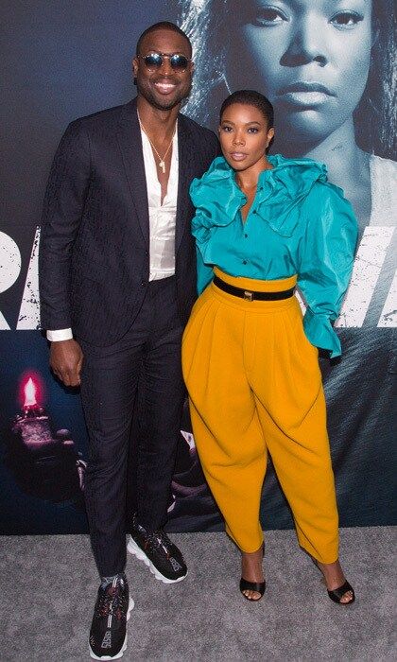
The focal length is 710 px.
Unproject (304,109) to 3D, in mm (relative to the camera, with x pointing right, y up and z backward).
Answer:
(334, 695, -2242)

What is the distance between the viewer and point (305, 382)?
2131 millimetres

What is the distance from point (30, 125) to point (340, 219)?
100cm

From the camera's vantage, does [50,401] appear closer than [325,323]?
No

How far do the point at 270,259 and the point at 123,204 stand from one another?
1.43 ft

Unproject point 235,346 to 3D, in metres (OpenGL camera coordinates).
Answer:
(0.11, -0.05, -2.11)

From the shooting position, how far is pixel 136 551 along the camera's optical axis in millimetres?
2656

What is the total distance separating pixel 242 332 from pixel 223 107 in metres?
0.63

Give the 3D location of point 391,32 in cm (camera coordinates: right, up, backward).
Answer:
(59, 90, -217)

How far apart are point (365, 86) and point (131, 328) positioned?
1043mm

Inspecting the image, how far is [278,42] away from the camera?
2168mm

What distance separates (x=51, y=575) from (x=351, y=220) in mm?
1622

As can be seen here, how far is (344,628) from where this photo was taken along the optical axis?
2.30 metres

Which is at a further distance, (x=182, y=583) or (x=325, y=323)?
(x=182, y=583)

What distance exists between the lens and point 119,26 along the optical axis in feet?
6.95

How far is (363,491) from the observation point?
9.05 ft

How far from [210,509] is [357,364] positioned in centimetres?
81

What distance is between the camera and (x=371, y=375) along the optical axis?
2549mm

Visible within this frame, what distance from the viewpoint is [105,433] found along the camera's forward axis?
2195 mm

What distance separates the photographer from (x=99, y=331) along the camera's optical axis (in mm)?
2117

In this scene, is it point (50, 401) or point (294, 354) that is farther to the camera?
point (50, 401)
